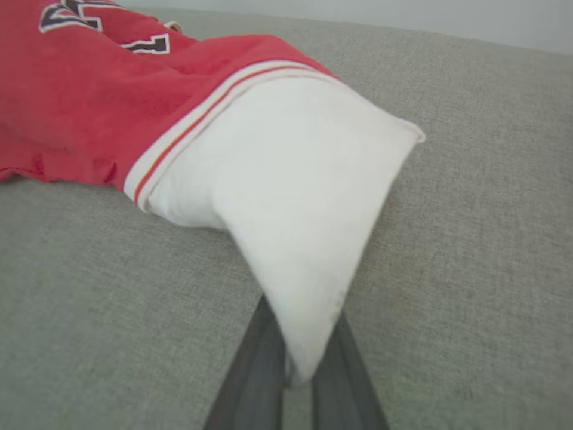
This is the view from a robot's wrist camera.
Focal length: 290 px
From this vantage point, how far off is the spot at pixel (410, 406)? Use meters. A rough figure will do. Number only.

0.11

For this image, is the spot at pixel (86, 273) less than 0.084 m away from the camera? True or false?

false

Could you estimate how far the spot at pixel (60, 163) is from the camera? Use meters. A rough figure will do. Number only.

0.17

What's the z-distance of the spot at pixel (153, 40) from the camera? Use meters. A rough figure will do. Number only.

0.17

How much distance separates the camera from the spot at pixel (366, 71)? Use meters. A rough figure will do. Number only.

0.22

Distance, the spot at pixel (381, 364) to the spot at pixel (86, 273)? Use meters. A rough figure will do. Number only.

0.15

